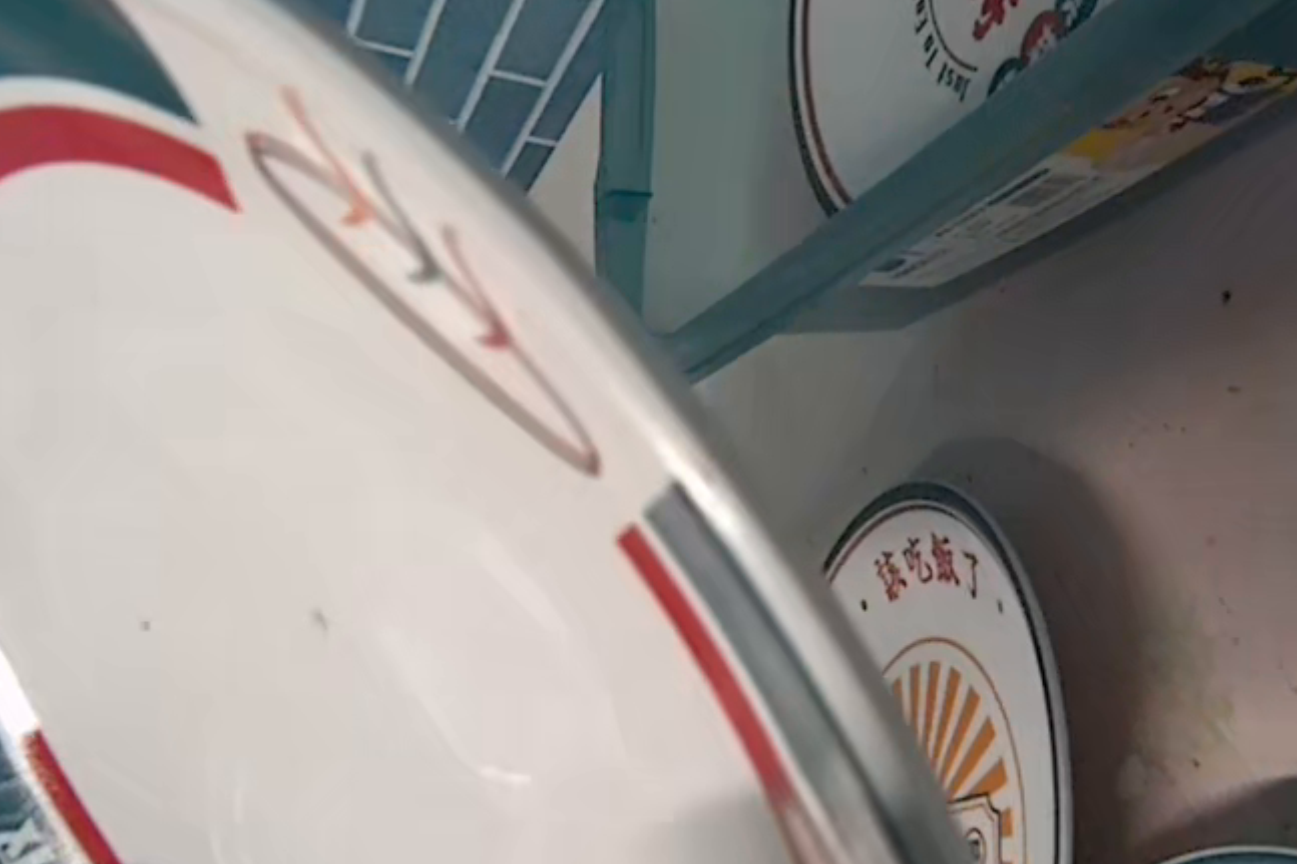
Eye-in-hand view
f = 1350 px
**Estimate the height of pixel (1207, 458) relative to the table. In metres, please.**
Its height is 0.000 m.

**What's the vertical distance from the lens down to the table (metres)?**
The camera is at 0.225 m.

